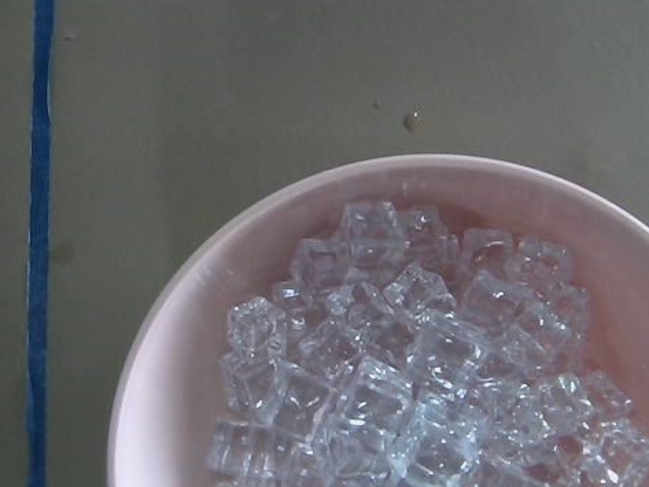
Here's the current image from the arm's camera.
### What's the range from the camera to point (522, 242) (inches)? A rough figure will do. Number only.
10

### What's the range from the camera to point (645, 307) (inches)? A rough figure will do. Number only.
9

### What's the range from the camera to point (83, 342) (inches)? A rough figure will do. Number only.
12

